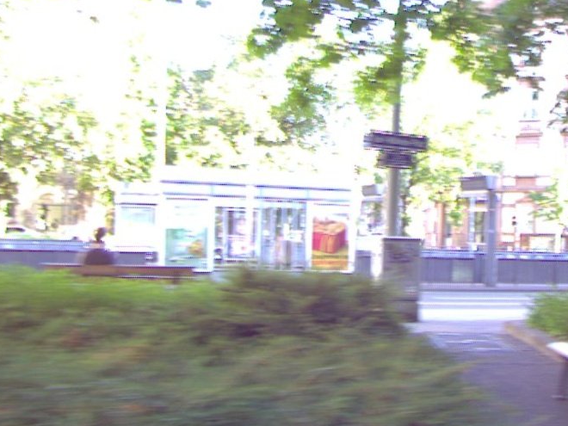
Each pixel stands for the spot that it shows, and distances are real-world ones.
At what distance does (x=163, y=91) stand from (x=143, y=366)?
40.2 metres

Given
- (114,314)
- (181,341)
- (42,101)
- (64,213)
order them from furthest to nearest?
(64,213), (42,101), (114,314), (181,341)

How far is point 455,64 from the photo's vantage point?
9.69 m

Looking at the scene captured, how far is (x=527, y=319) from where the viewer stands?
36.6ft

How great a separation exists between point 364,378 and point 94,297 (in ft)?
13.1

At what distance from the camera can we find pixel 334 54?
8.58 m

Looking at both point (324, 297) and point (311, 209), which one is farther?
point (311, 209)

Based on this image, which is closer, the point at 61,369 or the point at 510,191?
the point at 61,369

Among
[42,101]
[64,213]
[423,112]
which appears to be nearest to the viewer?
[42,101]

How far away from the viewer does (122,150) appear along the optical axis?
4208 cm

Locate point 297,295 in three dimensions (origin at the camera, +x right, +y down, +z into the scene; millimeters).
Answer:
(121, 642, 6835)

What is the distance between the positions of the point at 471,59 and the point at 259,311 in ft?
14.4

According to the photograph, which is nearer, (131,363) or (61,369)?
(61,369)

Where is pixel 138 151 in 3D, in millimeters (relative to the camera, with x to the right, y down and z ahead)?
(-6972, -2872, 42457)

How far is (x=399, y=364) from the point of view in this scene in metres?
4.62

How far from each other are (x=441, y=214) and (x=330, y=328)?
54516mm

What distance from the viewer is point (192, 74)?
149ft

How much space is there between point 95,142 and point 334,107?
12.1 meters

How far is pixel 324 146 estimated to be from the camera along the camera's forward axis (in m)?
44.2

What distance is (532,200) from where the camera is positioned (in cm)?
5576

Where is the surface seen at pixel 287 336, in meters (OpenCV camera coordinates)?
(0.03, 0.89, 6.30)

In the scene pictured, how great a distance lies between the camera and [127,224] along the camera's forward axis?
31.1 meters

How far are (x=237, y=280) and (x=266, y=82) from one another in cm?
3568
